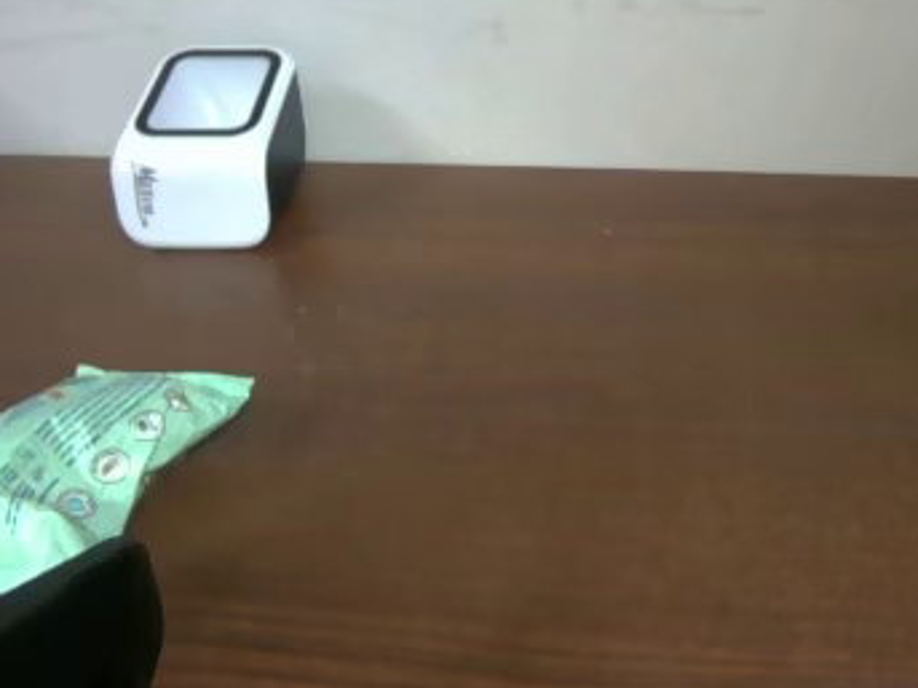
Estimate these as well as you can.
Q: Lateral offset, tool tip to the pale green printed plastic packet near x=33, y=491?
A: 17.3 centimeters to the left to line up with the pale green printed plastic packet near x=33, y=491.
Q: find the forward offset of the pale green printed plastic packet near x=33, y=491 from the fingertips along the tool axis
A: Close to 14.2 centimeters.
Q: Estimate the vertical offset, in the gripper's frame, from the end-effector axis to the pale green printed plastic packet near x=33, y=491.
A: The up/down move of the end effector in its own frame that lines it up with the pale green printed plastic packet near x=33, y=491 is 10.3 centimeters down.
